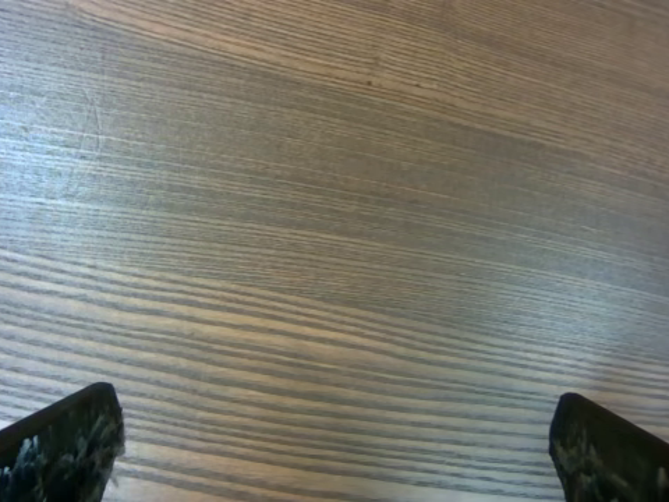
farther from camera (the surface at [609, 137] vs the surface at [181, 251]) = surface at [609, 137]
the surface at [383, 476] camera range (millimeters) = 260
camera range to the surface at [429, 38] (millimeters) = 269
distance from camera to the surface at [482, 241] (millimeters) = 273
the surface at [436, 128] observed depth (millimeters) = 269
